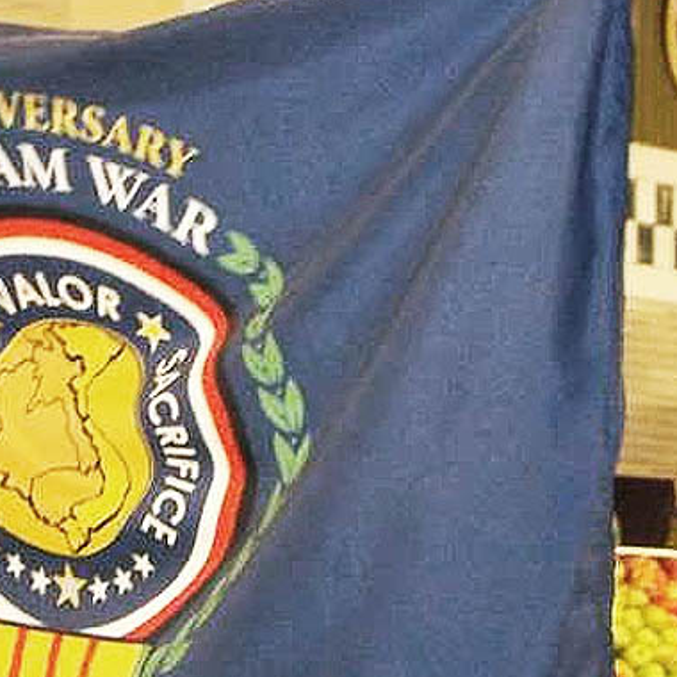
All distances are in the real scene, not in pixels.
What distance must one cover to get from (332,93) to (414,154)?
4.8 inches

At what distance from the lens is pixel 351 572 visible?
16.0 feet

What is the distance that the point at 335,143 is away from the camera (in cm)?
505

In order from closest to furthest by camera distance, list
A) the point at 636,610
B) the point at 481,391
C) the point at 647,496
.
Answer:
the point at 481,391 → the point at 636,610 → the point at 647,496

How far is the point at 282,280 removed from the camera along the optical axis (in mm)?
5054

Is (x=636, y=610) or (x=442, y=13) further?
(x=636, y=610)

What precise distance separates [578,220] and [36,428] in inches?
28.5

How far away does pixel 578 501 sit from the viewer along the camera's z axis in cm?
475

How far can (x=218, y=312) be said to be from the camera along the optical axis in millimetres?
5101

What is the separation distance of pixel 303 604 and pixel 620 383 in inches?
15.5

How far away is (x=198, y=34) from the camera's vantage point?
510cm

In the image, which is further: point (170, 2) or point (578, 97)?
point (170, 2)

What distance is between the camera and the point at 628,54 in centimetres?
487

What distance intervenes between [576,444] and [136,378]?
604 millimetres

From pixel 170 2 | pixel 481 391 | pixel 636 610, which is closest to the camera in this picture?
pixel 481 391

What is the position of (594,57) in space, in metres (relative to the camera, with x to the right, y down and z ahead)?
(0.25, -0.27, 4.84)

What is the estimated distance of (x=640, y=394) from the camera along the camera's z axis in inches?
575

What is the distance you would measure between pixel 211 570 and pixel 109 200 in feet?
1.31

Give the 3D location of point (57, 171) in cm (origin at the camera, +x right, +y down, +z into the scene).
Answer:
(-29, -17, 519)

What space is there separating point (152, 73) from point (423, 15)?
319 mm

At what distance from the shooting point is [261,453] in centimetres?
504

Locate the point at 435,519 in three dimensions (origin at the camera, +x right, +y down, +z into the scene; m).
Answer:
(0.09, 0.17, 4.82)
